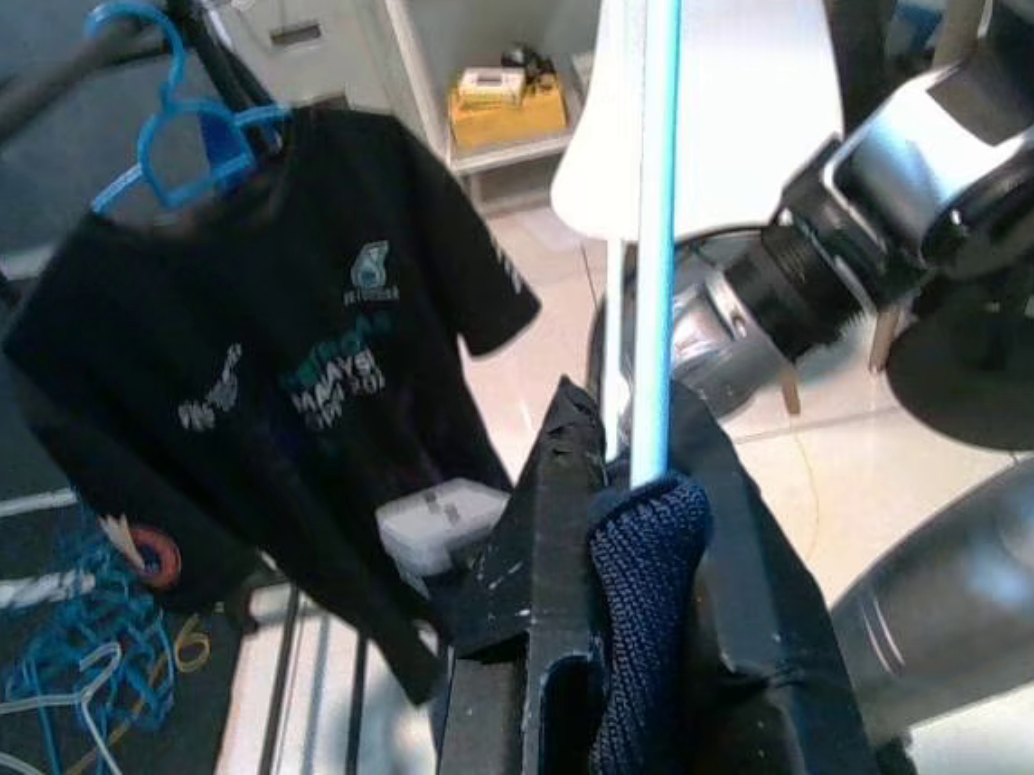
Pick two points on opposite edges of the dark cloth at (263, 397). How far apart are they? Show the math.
Physical size ≈ 44.6 cm
Edge pixels: (182, 603), (374, 116)
Size in pixels = √((374 - 182)² + (603 - 116)²) = 523 px
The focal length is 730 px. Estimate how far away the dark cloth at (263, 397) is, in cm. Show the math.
Depth = focal length × physical size / size in pixels = 730 × 44.6 / 523 = 62.3 cm
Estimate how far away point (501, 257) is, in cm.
72.7
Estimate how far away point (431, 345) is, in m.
0.721
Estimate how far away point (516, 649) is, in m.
0.061
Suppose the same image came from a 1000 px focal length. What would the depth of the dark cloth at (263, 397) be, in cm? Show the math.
Depth = focal length × physical size / size in pixels = 1000 × 44.6 / 523 = 85.3 cm
